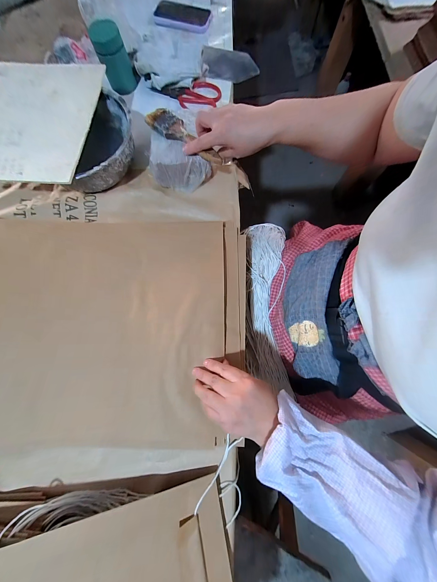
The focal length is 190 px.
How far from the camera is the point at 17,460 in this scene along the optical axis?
30.9 centimetres

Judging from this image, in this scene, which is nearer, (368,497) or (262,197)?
(368,497)

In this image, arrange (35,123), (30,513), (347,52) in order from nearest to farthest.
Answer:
1. (30,513)
2. (35,123)
3. (347,52)

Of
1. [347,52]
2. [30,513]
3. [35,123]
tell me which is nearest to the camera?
[30,513]

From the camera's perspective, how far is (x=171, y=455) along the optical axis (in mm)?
302

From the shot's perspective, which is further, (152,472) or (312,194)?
(312,194)

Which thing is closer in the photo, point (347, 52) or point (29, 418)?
point (29, 418)

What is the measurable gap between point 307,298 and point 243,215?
98.6cm

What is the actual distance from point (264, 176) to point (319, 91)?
58.9 centimetres

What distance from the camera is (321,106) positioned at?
0.981 feet

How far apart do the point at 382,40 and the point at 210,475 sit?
4.502 ft

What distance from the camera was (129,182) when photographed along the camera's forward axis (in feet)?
1.39

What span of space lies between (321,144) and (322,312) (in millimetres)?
274

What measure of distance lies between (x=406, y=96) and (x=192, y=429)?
513 millimetres

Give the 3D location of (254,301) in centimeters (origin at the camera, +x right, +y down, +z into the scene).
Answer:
(8.2, 2.3, 44.6)

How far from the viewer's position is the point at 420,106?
0.21 metres

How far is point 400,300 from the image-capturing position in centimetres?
17.4

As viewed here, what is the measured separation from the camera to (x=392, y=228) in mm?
181

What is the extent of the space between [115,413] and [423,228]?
0.42 meters

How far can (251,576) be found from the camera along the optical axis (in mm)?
445

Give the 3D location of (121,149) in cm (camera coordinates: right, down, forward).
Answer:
(-17.8, -25.9, 35.3)

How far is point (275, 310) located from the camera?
0.41 m

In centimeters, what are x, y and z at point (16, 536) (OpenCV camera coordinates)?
(-25.6, 31.2, 24.5)
